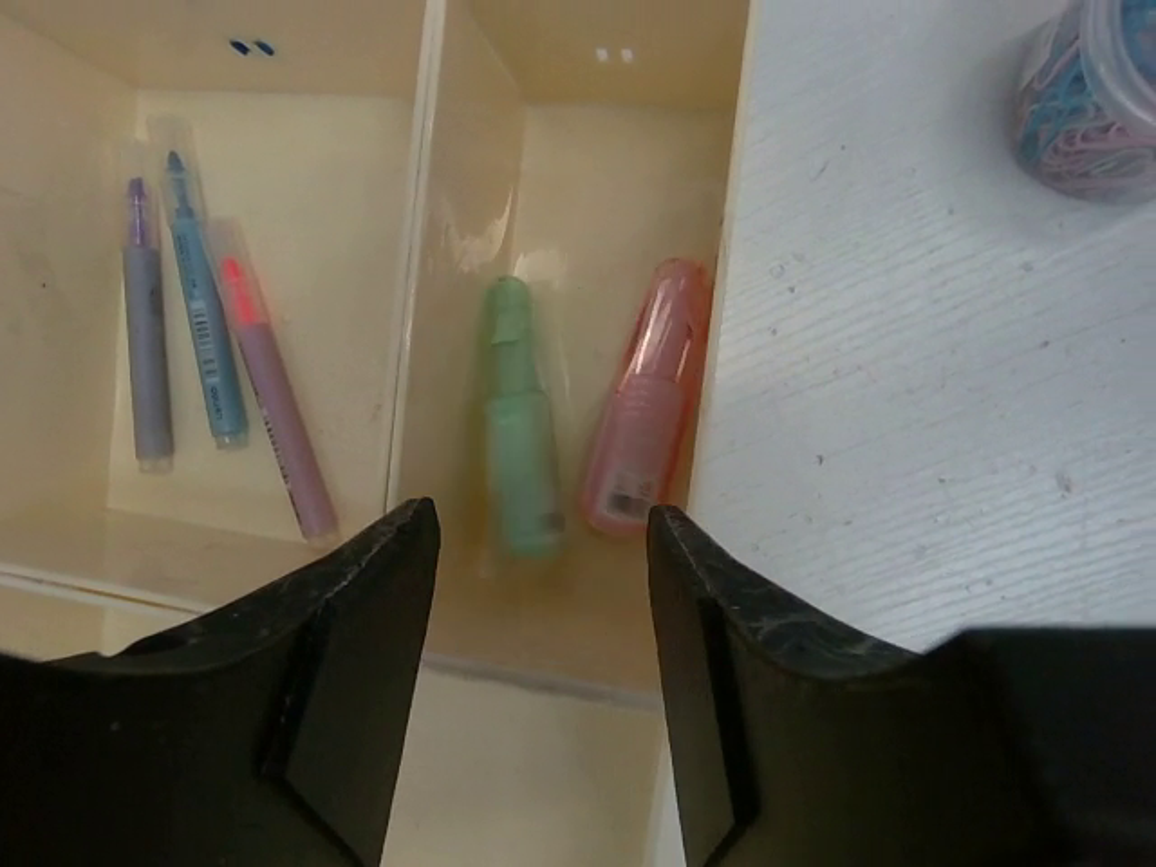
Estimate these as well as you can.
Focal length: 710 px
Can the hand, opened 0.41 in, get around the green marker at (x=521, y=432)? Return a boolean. false
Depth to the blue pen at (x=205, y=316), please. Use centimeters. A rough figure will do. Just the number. 24
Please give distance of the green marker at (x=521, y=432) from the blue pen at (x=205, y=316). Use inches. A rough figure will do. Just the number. 5
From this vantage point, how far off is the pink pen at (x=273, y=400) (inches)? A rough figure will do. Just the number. 10
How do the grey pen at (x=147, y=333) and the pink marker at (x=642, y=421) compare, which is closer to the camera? pink marker
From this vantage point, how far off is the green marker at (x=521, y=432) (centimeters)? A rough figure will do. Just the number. 22
